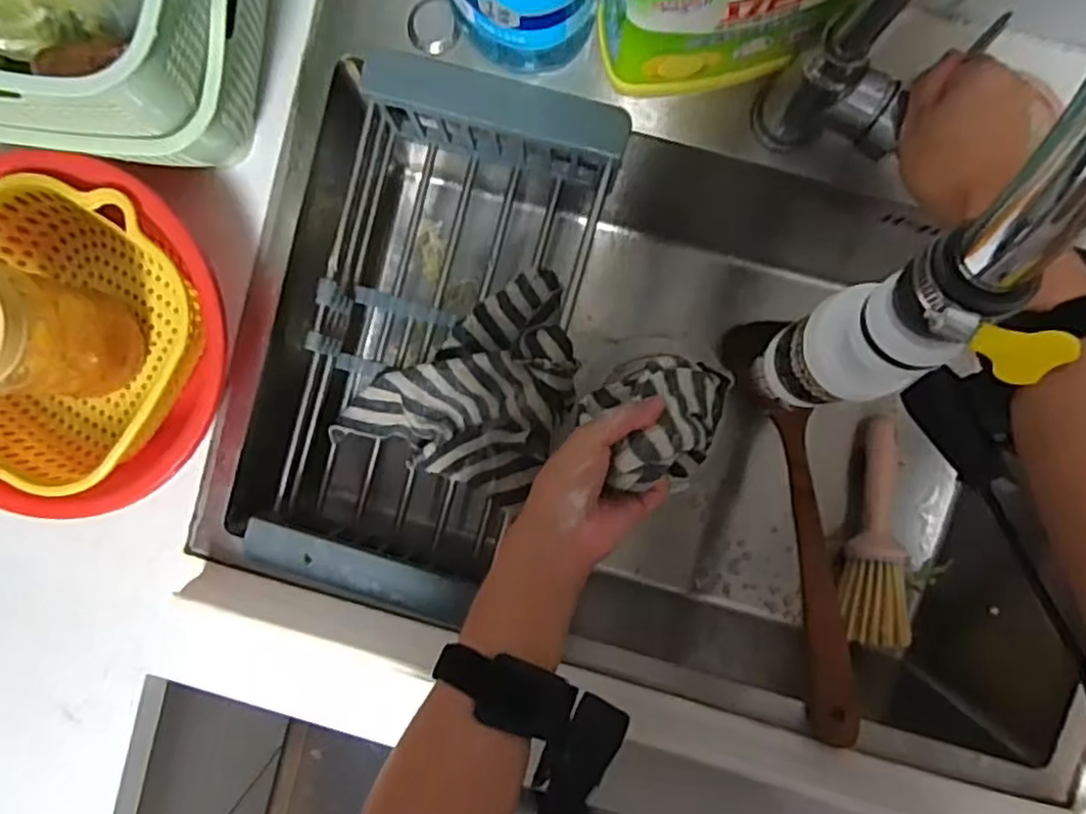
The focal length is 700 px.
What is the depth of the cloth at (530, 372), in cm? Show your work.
Opposite edges: (338, 423), (727, 380)
Actual size ≈ 29.5 cm
Size in the image = √((727 - 338)² + (423 - 380)²) = 391 px
Distance from the camera = focal length · actual size / size in the image = 700 · 29.5 / 391 = 52.8 cm
